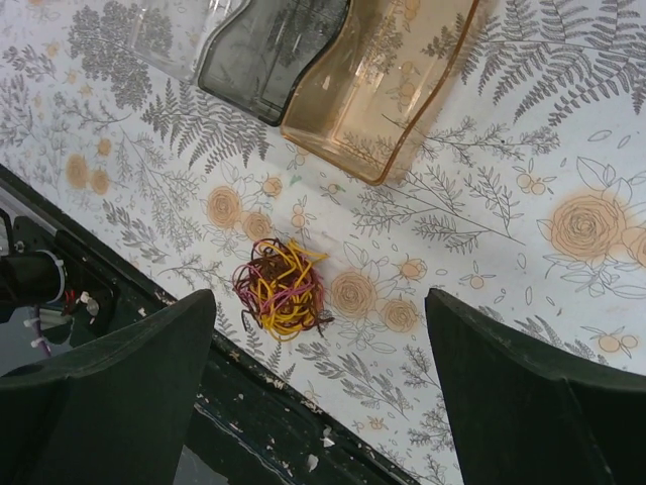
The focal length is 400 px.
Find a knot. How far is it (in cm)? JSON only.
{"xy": [282, 287], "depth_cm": 29.3}
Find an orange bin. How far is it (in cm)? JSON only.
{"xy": [379, 91], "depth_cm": 30.0}
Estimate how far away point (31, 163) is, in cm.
49.0
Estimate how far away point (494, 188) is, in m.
0.275
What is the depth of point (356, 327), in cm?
32.9
